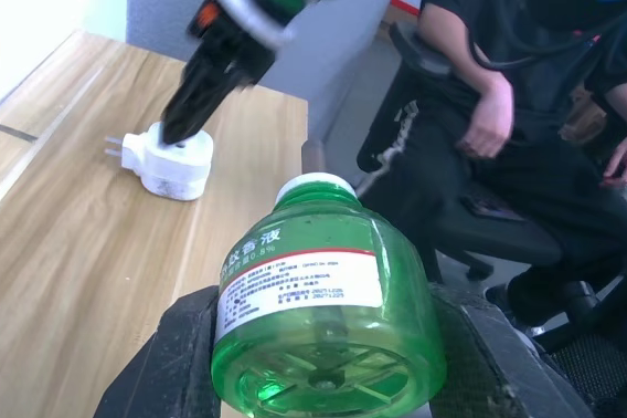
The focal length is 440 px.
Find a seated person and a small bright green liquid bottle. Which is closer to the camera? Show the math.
Seated person: at (503, 97), depth ≈ 86.8 cm
Small bright green liquid bottle: at (322, 303), depth ≈ 6.7 cm
Depths: 6.7 < 86.8
Closer: small bright green liquid bottle
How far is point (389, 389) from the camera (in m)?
0.079
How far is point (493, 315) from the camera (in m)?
0.073
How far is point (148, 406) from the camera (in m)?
0.060
